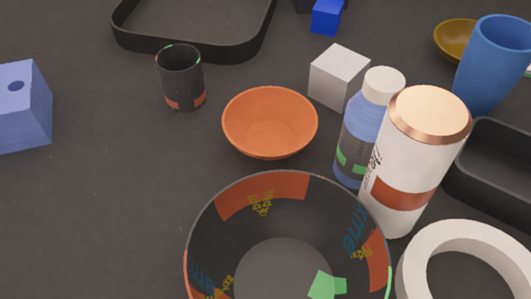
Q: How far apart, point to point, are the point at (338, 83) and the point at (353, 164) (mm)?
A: 101 millimetres
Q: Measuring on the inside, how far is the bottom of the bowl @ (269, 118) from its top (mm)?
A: 28 millimetres
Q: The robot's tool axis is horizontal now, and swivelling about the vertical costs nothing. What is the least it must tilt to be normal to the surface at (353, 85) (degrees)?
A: 0°
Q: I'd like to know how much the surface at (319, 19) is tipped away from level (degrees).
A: 90°
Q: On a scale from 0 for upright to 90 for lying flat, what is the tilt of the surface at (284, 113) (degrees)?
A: 45°
